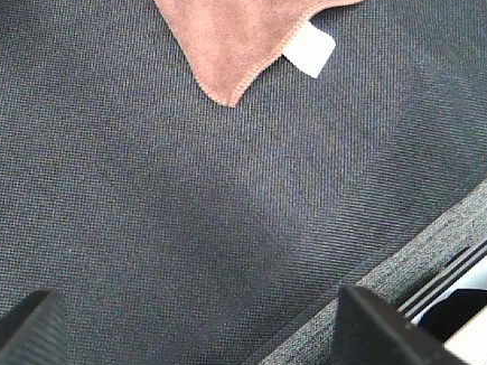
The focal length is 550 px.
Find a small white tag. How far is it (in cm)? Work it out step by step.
Pixel: (309, 49)
Opposite edges: (297, 67), (321, 31)
Size in the image = √((321 - 297)² + (67 - 31)²) = 43 px
True size ≈ 2.8 cm
Distance = focal length · true size / size in the image = 550 · 2.8 / 43 = 35.8 cm
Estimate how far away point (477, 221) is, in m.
0.33
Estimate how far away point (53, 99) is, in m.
0.34
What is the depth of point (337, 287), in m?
0.31
